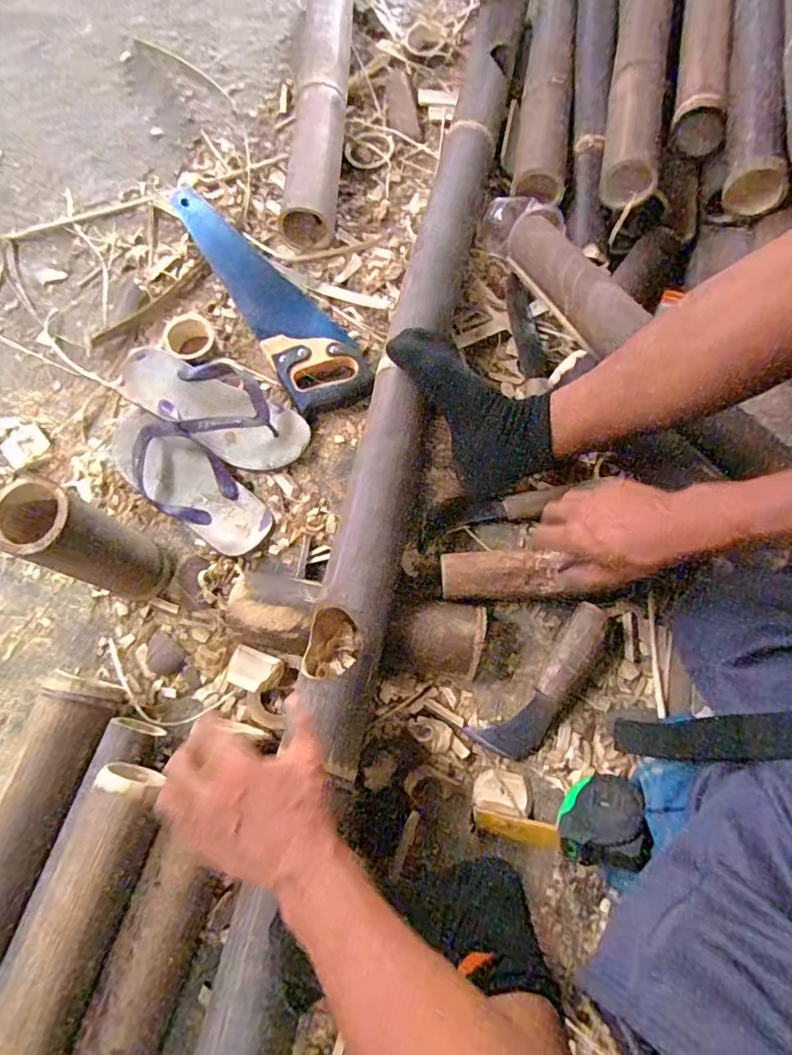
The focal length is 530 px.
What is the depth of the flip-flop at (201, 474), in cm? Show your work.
Edge pixels: (115, 426), (265, 543)
True span ≈ 23.5 cm
Apparent span = √((265 - 115)² + (543 - 426)²) = 190 px
Distance = focal length × true span / apparent span = 530 × 23.5 / 190 = 65.6 cm
